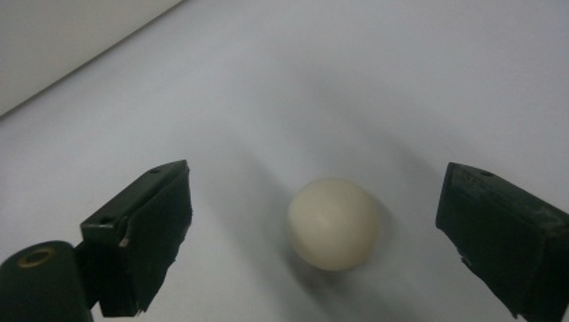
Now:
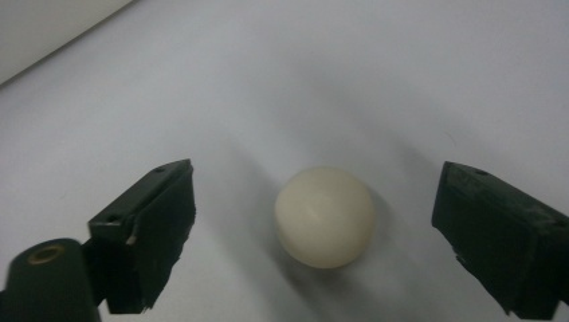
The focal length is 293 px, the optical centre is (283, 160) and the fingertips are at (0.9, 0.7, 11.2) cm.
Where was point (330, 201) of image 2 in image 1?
[338, 209]
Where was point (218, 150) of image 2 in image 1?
[231, 160]
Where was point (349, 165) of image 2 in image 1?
[354, 175]
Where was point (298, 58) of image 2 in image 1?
[304, 71]
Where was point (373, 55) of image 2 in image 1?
[375, 69]
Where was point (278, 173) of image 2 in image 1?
[289, 183]
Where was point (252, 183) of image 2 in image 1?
[265, 191]
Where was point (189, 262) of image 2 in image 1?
[204, 265]
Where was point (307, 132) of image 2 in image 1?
[316, 143]
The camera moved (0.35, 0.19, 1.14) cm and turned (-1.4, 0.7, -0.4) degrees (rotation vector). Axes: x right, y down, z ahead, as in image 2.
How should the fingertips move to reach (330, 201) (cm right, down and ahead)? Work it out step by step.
Match in image 1: (338, 209)
Lens distortion: small
Without the rotation = (338, 209) rotated by (1.4, -0.7, 0.4) degrees = (334, 202)
Parallax in x = 334 − 330 = 4 px, too small to triangulate
Depth by eye ≈ 10.1 cm
Right of the camera = (x − centre x) × depth ÷ focal length = (330 − 283) × 10.1 ÷ 293 = 1.6 cm
Down from the camera = (y − centre y) × depth ÷ focal length = (201 − 160) × 10.1 ÷ 293 = 1.4 cm
Offset = (right, down, depth) − fingertips = (1.6, 1.4, 10.1) − (0.9, 0.7, 11.2) = (0.7, 0.7, -1.1) cm
Between the fingers? yes
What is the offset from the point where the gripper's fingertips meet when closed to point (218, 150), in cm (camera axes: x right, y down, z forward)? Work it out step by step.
Match in image 1: (231, 160)
Lens distortion: small
Without the rotation = (231, 160) rotated by (1.4, -0.7, 0.4) degrees = (227, 152)
Parallax in x = 227 − 218 = 9 px, too small to triangulate
Depth by eye ≈ 15.6 cm
Right of the camera = (x − centre x) × depth ÷ focal length = (218 − 283) × 15.6 ÷ 293 = -3.5 cm
Down from the camera = (y − centre y) × depth ÷ focal length = (150 − 160) × 15.6 ÷ 293 = -0.5 cm
Offset = (right, down, depth) − fingertips = (-3.5, -0.5, 15.6) − (0.9, 0.7, 11.2) = (-4.4, -1.2, 4.4) cm
Between the fingers? no
